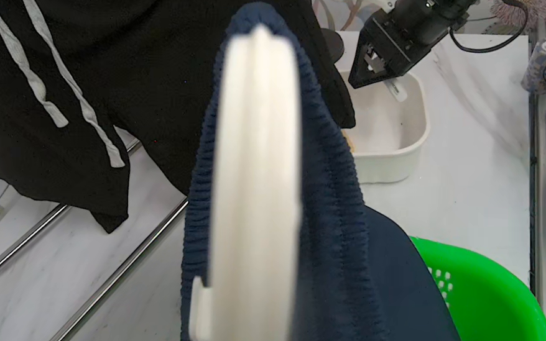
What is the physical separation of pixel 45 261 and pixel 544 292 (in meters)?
0.589

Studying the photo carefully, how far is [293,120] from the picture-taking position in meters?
0.089

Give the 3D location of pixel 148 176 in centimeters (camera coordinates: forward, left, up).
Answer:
(63.0, 19.4, -0.7)

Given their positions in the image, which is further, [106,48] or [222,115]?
[106,48]

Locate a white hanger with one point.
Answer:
[256, 210]

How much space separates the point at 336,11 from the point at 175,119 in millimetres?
502

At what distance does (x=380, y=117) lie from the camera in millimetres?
629

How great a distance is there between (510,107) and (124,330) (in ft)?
1.882

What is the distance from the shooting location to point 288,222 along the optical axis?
86 mm

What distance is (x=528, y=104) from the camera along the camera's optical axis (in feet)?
1.982

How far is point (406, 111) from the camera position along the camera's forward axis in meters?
0.600

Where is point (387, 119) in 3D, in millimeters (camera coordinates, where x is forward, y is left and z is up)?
(624, -164, 71)

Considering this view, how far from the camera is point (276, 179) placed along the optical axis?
85 mm

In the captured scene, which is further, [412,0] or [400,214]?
[400,214]

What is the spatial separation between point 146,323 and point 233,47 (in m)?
0.450

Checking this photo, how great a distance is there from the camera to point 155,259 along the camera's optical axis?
0.530 meters

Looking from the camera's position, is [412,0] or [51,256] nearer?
[412,0]

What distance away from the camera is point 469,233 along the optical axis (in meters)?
0.491
